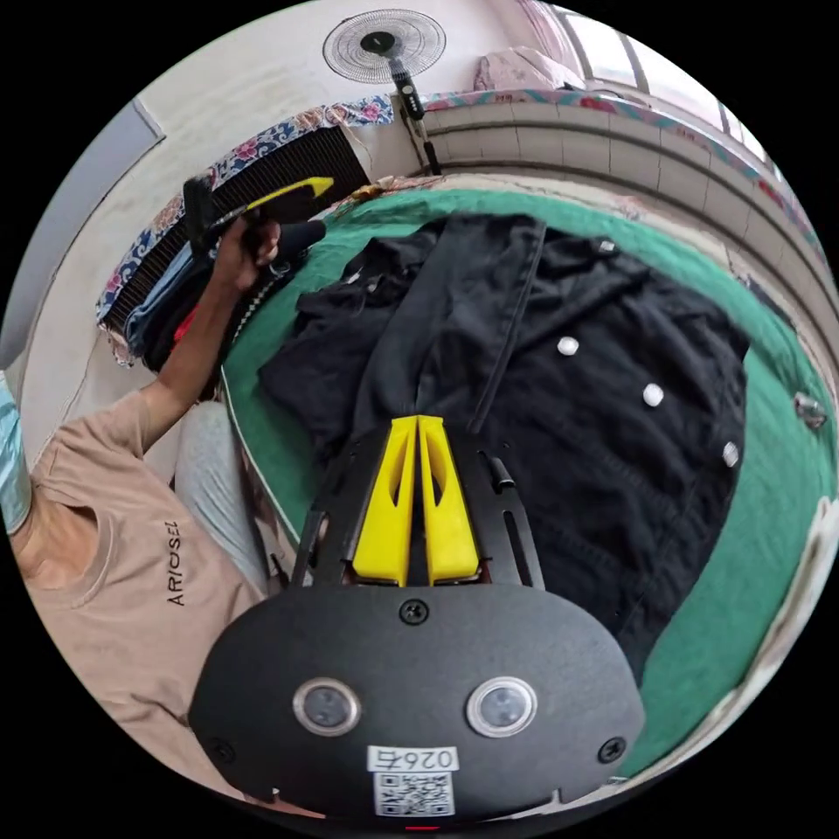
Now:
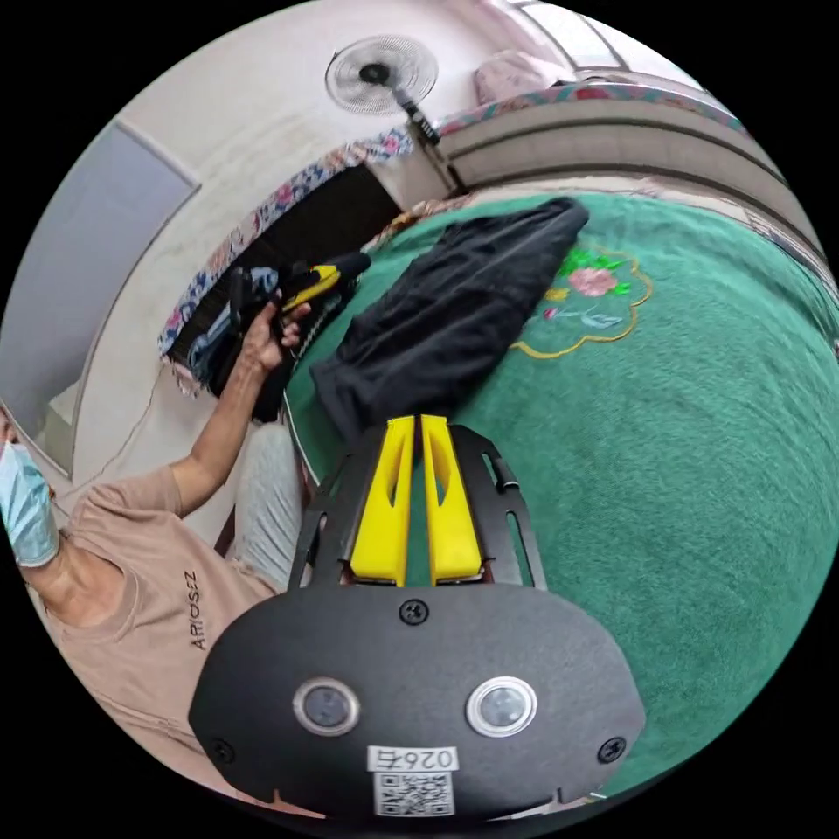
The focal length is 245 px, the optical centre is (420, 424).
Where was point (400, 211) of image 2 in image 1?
[366, 182]
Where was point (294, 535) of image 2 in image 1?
[237, 520]
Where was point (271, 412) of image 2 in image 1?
[207, 387]
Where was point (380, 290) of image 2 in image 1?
[335, 265]
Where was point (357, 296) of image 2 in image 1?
[305, 268]
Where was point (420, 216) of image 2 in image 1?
[386, 190]
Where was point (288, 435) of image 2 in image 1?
[226, 417]
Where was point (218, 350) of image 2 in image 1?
[154, 319]
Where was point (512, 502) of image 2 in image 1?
on the gripper
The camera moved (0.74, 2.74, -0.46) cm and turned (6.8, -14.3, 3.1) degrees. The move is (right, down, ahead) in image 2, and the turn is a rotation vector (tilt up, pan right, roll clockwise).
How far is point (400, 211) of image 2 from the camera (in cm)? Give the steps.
Match in image 1: (366, 182)
Lens distortion: too large to triangulate
Depth: about 94.6 cm
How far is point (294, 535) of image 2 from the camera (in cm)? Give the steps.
Match in image 1: (237, 520)
Lens distortion: too large to triangulate
Depth: about 34.7 cm
